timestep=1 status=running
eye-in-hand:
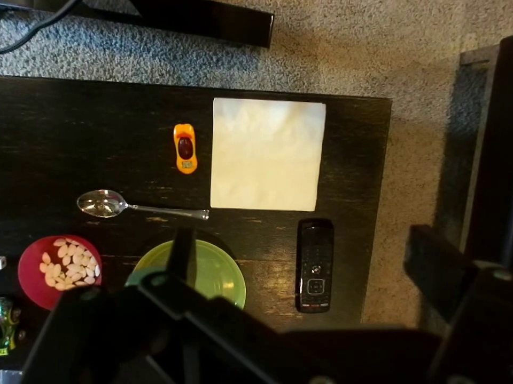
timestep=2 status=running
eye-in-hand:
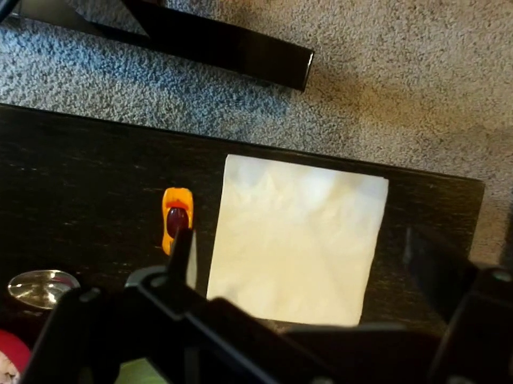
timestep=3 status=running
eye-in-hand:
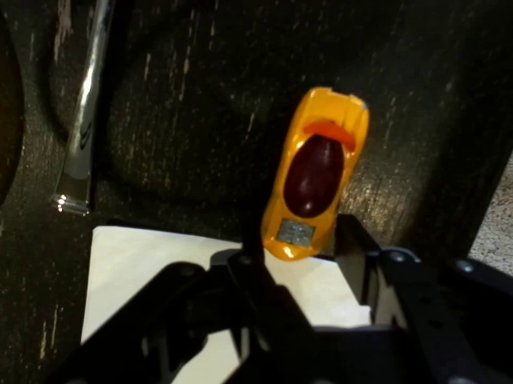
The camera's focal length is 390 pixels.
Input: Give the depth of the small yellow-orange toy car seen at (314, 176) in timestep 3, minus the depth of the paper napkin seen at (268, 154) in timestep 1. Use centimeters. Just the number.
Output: -45.2
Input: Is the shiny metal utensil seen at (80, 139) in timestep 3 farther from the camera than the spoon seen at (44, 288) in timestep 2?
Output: No.
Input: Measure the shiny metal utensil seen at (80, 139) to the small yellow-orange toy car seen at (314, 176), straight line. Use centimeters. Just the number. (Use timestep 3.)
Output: 9.6
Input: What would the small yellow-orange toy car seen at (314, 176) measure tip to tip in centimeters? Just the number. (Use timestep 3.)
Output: 6.6
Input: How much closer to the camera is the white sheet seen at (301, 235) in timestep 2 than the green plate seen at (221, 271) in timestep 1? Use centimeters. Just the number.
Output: 22.6
